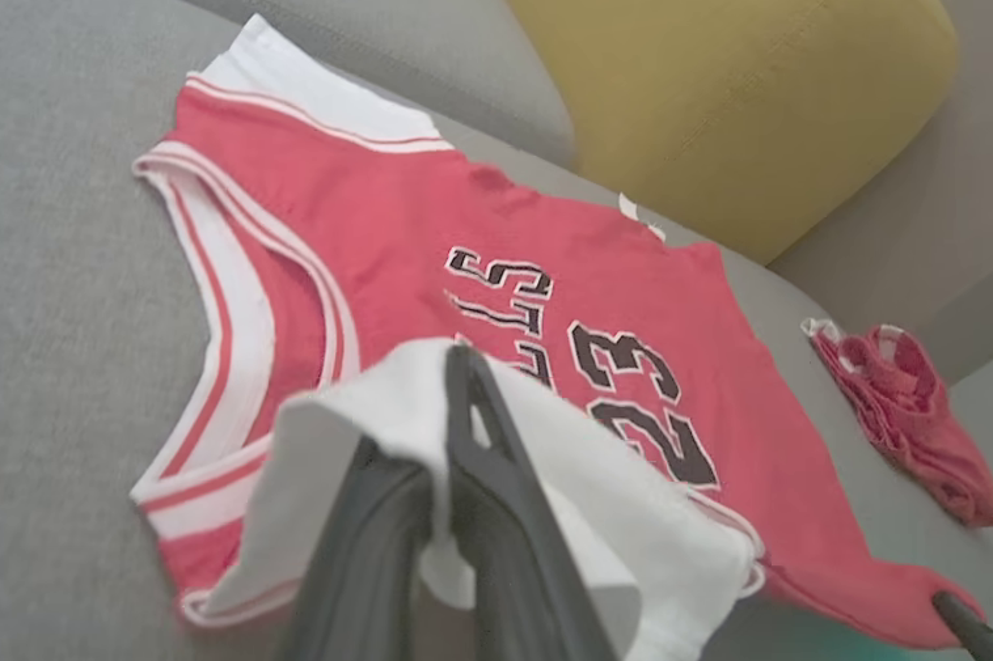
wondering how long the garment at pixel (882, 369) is 17.4 cm, roughly.
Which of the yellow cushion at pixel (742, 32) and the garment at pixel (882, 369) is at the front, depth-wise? That's the garment.
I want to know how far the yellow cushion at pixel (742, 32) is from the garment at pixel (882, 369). About 38.3 cm, straight-line.
